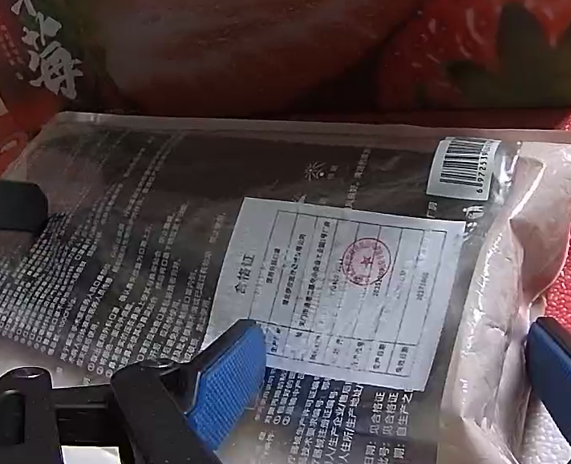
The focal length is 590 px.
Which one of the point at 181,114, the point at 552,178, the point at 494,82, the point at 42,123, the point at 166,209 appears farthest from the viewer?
the point at 42,123

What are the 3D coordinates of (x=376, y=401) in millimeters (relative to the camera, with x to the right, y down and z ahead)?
(20, 39, 132)

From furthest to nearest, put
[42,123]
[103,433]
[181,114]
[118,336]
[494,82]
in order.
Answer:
[42,123] > [181,114] > [494,82] > [118,336] > [103,433]

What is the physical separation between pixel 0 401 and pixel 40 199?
0.509ft

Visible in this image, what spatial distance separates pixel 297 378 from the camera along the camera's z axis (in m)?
0.142

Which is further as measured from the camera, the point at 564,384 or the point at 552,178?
the point at 552,178

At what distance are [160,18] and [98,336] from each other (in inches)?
5.56

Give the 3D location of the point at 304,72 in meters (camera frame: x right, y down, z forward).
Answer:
(0.007, -0.066, 0.244)

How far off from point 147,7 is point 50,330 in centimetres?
14.1

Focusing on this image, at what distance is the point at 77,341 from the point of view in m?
0.168

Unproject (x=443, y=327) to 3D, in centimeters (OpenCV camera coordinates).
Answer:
(3.6, 2.2, 13.3)

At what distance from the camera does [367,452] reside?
0.129 m

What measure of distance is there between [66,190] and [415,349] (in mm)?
167

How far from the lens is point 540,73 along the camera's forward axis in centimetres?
21.3

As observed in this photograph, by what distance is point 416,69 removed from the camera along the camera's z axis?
22.8 cm

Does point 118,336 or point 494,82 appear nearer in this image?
point 118,336

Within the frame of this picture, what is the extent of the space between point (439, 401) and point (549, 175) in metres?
0.064

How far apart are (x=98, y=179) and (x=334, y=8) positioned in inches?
4.52

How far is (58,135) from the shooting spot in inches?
10.70

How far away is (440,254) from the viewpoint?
0.465 feet

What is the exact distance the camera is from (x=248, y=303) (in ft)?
0.515

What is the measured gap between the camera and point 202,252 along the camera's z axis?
0.563 feet

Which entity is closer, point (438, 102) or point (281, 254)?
point (281, 254)
